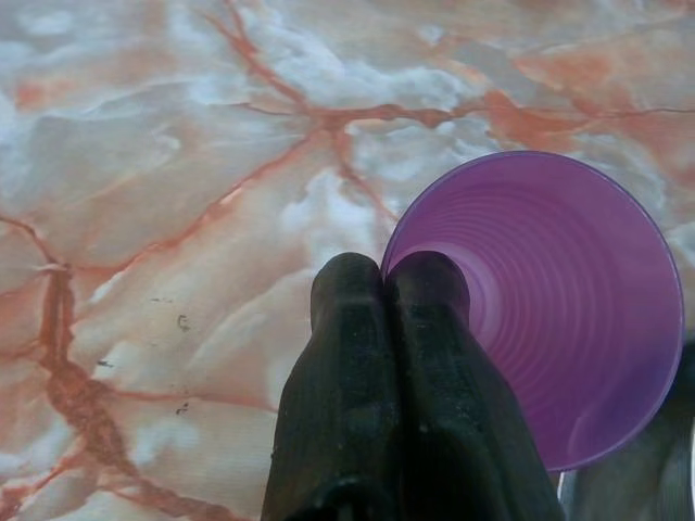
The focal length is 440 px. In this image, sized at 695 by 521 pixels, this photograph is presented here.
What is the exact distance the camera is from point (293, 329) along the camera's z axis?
0.189 meters

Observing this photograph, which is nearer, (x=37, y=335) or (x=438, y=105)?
(x=37, y=335)

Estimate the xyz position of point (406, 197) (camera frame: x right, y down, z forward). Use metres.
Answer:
(0.030, -0.034, 0.230)

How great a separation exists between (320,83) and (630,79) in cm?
21.7

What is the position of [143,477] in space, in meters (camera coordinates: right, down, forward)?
(-0.073, 0.077, 0.157)

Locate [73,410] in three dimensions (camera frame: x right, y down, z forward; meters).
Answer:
(-0.103, 0.056, 0.164)

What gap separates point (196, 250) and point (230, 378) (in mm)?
62

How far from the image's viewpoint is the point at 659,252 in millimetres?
104

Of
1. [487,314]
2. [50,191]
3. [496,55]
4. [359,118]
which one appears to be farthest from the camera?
[496,55]

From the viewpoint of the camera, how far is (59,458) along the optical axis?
15.7 cm

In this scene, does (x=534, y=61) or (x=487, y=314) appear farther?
(x=534, y=61)

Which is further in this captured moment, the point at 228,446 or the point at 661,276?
the point at 228,446

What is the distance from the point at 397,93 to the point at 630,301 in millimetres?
195

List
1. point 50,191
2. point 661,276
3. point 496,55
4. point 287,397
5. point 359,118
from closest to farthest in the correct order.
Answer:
point 287,397
point 661,276
point 50,191
point 359,118
point 496,55

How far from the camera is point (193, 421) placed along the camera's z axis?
6.59 inches

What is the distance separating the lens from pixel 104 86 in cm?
24.2

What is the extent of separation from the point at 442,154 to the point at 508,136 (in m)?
0.047

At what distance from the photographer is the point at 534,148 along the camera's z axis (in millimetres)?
259

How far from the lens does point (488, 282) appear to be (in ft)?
0.507

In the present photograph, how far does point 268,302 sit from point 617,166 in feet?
0.717

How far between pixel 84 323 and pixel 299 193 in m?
0.111

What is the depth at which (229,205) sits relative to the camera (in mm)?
215

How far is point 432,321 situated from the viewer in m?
0.073
